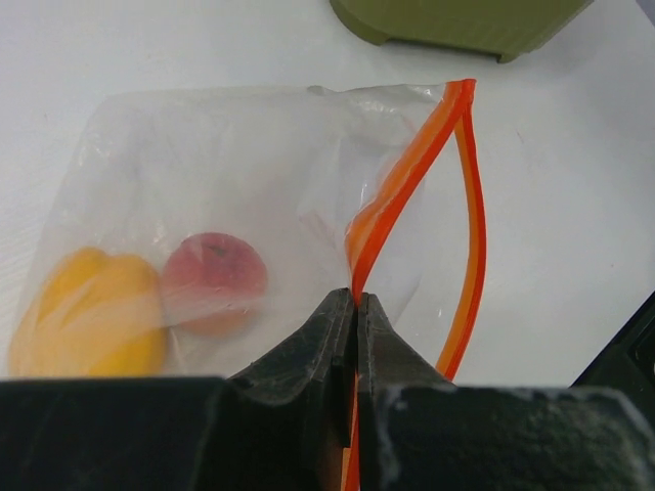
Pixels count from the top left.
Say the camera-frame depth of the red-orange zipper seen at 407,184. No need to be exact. Roughly 151 mm.
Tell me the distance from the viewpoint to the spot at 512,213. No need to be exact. Roughly 408 mm.
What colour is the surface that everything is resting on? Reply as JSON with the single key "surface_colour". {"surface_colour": "white"}
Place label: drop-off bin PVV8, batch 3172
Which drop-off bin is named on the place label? PVV8
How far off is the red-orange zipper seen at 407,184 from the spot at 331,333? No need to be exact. Roughly 67 mm.
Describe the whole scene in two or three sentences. A clear plastic bag with an orange-red edge lies on a white surface, with a yellow-orange bell pepper and a round reddish fruit inside it. Dark gripper fingers at the bottom of the view are pinching the edge of the bag. Part of an olive-green object is visible at the top.
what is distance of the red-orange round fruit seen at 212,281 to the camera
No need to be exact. Roughly 311 mm.
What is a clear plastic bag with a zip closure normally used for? Storing food or small items
